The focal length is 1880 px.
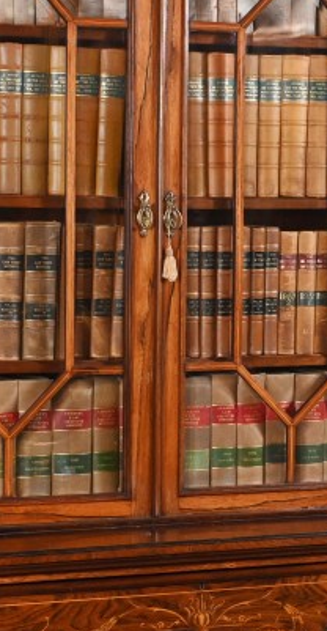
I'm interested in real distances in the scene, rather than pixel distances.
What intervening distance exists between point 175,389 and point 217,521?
271mm

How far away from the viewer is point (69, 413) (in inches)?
138

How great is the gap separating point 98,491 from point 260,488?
0.33 m

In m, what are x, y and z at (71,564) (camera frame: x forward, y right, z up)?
(3.30, -0.16, -0.44)

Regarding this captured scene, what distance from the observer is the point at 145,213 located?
351 centimetres

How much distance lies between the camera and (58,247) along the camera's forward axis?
3497mm

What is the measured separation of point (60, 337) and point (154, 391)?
0.21m

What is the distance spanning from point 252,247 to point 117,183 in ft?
1.00

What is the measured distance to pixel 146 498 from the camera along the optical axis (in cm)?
355

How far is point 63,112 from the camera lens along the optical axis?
3483 millimetres

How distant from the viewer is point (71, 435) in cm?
352

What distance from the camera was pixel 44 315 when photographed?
3.49m

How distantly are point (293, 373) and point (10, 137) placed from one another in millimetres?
735

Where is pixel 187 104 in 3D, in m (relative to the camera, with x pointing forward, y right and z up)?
(3.56, 0.05, 0.40)

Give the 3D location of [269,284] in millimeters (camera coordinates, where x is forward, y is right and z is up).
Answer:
(3658, 206, 61)

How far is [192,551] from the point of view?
11.1 feet

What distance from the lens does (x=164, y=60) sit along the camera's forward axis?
352 cm

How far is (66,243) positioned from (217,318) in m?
0.34
